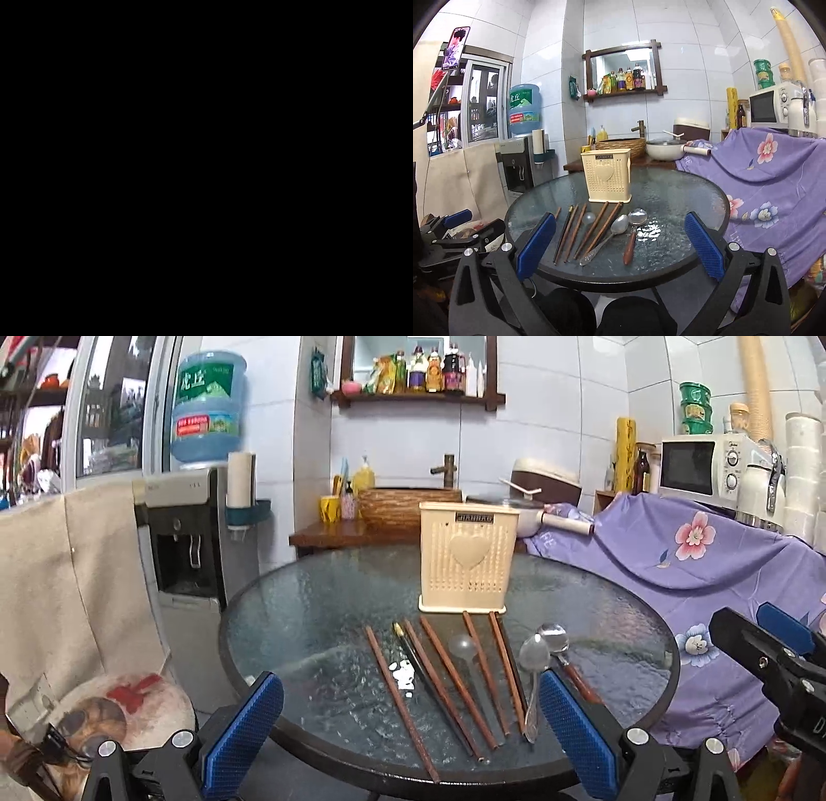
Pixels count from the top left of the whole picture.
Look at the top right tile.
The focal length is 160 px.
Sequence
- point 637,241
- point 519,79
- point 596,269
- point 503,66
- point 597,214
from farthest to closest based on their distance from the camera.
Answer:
point 519,79 → point 503,66 → point 597,214 → point 637,241 → point 596,269

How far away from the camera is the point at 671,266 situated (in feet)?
0.70

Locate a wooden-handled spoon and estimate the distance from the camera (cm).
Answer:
(632, 238), 29.1 cm

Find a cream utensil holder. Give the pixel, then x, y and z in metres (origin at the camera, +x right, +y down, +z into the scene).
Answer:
(608, 177), at (-0.032, 0.031, 0.465)

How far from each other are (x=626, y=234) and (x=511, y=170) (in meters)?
1.14

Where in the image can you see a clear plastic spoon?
[589, 217]

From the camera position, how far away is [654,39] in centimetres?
114.2

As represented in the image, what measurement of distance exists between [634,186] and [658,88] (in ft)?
3.26

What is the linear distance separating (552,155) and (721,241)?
1193 millimetres

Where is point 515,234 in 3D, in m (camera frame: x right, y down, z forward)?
(-0.261, 0.169, 0.309)

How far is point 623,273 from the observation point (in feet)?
0.70

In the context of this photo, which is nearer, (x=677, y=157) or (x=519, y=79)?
(x=677, y=157)

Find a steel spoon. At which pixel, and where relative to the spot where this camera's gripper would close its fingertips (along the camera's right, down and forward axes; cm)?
[617, 228], offset (-0.6, 9.6, 20.0)

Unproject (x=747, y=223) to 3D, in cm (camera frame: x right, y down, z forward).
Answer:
(54.0, 23.9, 48.0)

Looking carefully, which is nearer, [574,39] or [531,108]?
[531,108]

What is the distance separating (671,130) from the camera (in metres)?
1.33

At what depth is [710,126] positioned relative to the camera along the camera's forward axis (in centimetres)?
123.3

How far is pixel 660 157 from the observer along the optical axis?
988 mm

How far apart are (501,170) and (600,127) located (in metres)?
0.98

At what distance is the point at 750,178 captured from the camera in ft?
1.84

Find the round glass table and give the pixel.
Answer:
(684,196)

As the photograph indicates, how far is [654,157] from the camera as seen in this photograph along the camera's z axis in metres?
1.03
